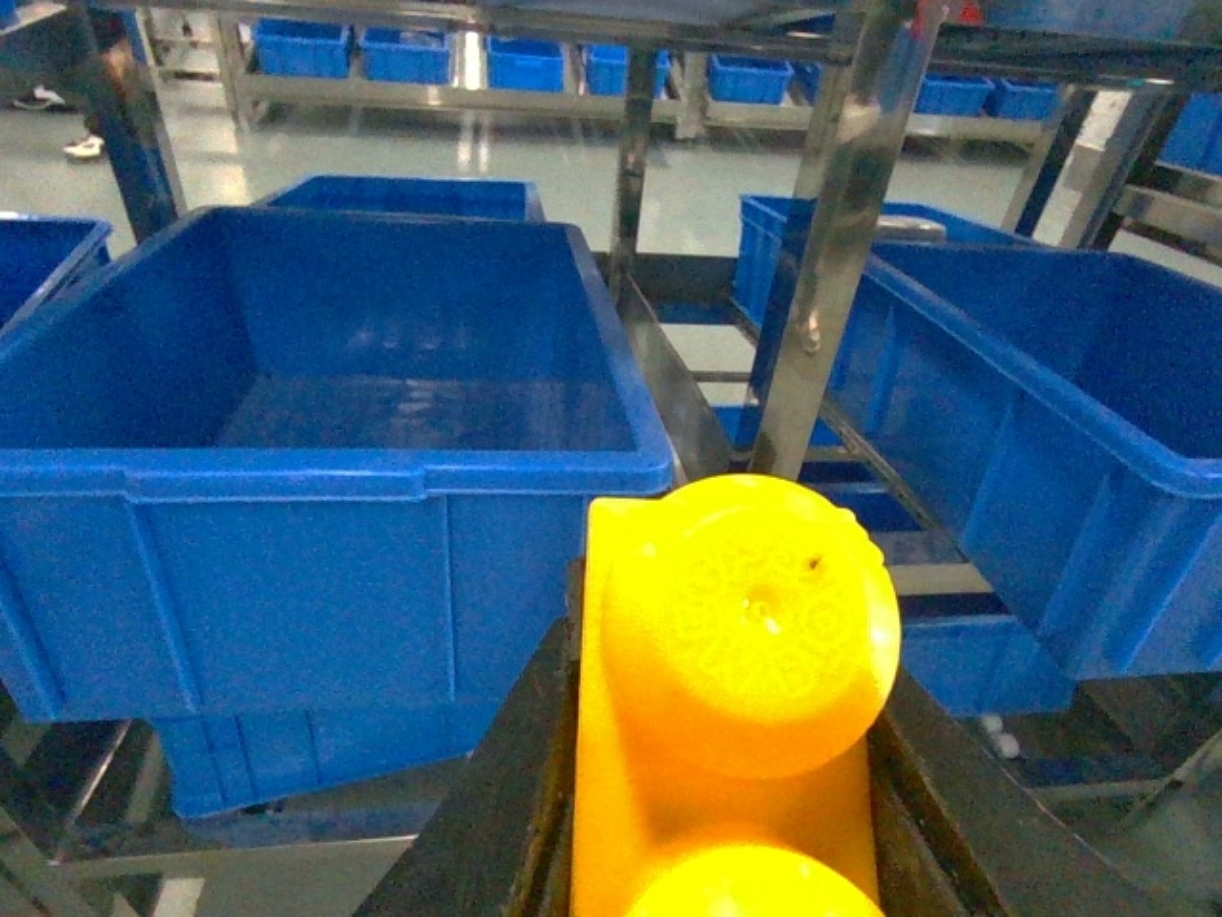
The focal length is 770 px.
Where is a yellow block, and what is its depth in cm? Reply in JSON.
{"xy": [739, 625], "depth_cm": 6.8}
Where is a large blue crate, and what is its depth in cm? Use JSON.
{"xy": [489, 199], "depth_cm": 116.2}
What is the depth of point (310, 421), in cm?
73.3
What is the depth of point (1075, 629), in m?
0.50
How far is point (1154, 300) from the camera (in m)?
0.84
